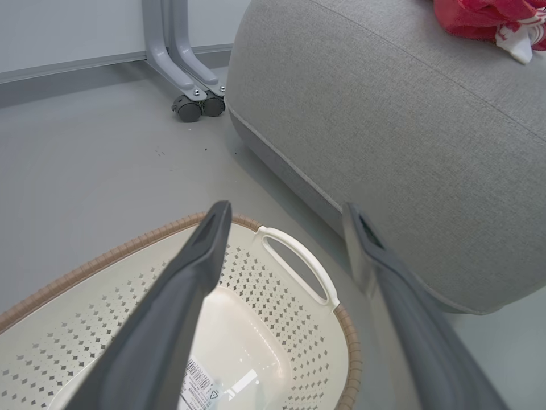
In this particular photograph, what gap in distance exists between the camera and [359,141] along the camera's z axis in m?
0.34

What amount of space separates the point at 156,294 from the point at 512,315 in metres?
0.68

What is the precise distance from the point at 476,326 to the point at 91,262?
0.58 meters

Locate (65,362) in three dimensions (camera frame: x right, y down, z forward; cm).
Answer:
(-21.0, 15.9, 27.9)

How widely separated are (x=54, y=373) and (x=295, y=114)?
1.341ft

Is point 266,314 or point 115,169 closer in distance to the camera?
point 266,314

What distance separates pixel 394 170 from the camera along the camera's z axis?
324 millimetres

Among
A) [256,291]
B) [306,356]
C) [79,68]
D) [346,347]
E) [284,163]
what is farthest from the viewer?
[79,68]

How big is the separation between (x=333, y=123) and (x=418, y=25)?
0.490 ft

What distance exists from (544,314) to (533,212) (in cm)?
44.6

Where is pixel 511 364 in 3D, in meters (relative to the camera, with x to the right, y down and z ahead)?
(0.395, 0.264, 0.439)

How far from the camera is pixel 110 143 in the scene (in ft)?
1.77

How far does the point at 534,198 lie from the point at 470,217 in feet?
0.19

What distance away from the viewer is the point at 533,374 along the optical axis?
1.426 feet

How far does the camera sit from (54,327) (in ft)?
0.80

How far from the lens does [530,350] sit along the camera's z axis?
463 millimetres

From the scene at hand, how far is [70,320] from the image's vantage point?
0.26 meters

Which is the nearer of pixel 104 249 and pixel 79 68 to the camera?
pixel 104 249

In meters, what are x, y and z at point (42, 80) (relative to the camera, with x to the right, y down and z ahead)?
(-0.520, -0.281, 0.606)

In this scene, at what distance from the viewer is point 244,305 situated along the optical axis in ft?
1.28

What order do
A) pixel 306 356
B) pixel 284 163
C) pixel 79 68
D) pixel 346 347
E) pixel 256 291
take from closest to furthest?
pixel 346 347
pixel 306 356
pixel 256 291
pixel 284 163
pixel 79 68

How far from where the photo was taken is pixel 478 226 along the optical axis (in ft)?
0.94

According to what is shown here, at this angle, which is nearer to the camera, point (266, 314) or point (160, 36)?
point (266, 314)
